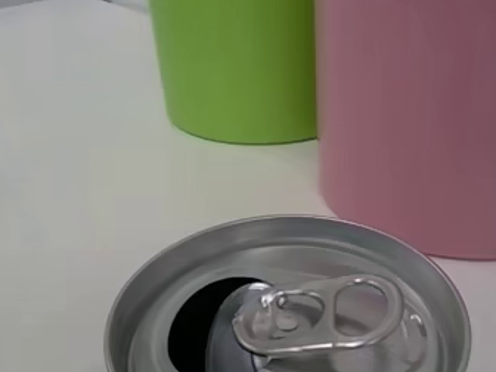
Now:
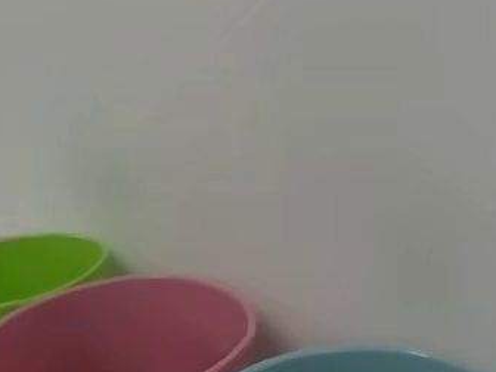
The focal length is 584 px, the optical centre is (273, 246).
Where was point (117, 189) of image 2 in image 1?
out of view
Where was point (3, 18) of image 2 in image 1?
out of view
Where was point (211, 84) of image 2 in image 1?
out of view
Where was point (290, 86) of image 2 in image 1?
out of view
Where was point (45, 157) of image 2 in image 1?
out of view
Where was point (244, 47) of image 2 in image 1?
out of view
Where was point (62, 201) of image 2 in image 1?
out of view
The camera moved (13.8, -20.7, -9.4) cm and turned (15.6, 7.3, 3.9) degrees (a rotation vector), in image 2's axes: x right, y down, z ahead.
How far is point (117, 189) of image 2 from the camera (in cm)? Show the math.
Same point in image 1: out of view, so can't triangulate
Estimated depth ≈ 47.8 cm
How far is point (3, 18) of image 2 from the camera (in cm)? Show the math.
Same point in image 1: out of view, so can't triangulate
Estimated depth ≈ 52.2 cm
